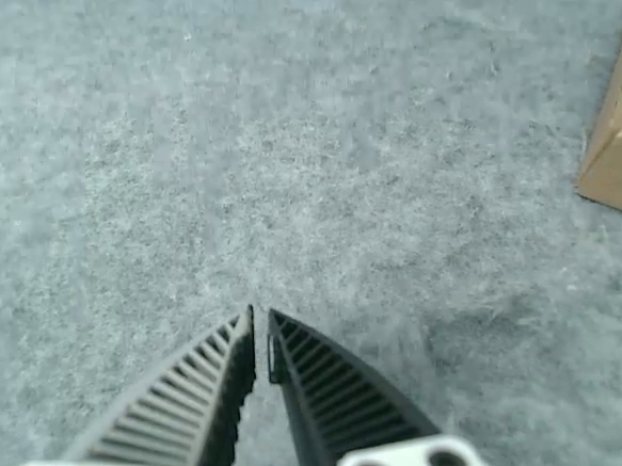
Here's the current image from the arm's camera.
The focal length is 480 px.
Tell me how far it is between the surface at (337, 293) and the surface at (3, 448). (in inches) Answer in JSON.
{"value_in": 5.5}

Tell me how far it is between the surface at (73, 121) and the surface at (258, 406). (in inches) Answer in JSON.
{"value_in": 7.4}

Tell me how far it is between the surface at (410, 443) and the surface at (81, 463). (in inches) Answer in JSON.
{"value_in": 2.0}

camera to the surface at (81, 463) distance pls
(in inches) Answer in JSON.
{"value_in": 2.9}

